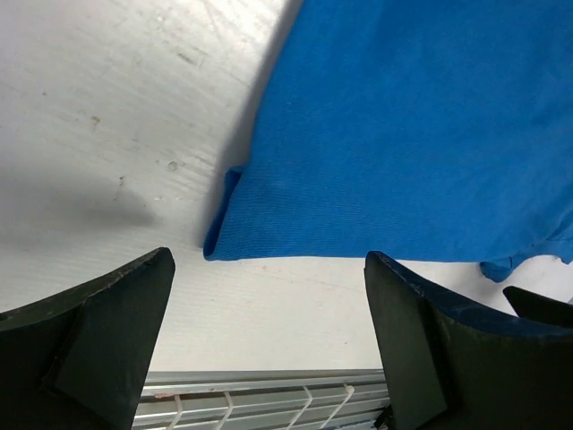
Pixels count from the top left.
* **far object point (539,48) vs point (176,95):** point (539,48)
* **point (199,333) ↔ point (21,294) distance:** 10.1 cm
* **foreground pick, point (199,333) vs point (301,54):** point (301,54)
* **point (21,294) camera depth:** 15.2 cm
